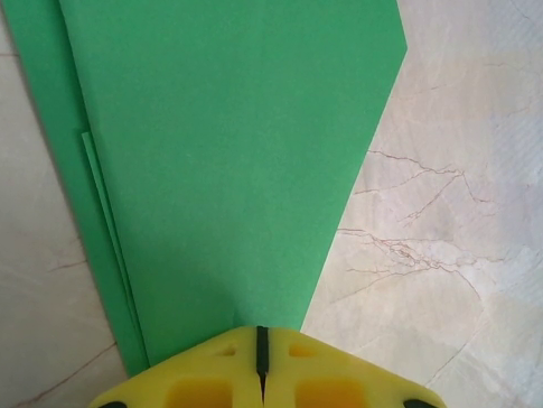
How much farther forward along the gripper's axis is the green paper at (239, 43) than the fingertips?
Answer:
2.2 cm from the fingertips.
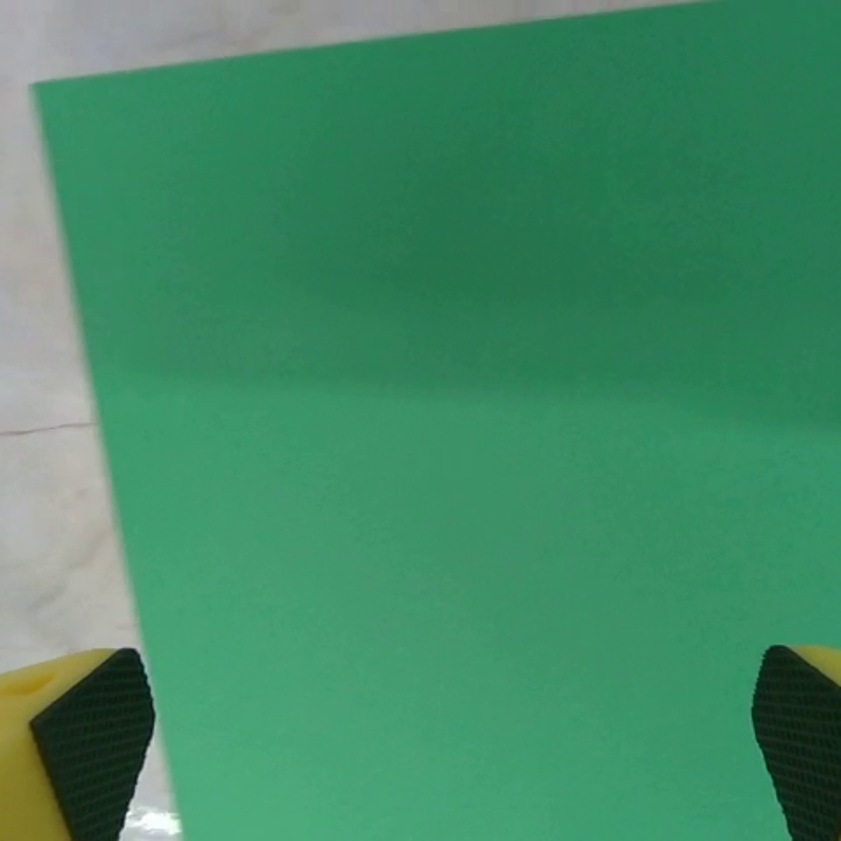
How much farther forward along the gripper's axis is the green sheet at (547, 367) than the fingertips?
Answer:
5.8 cm from the fingertips.
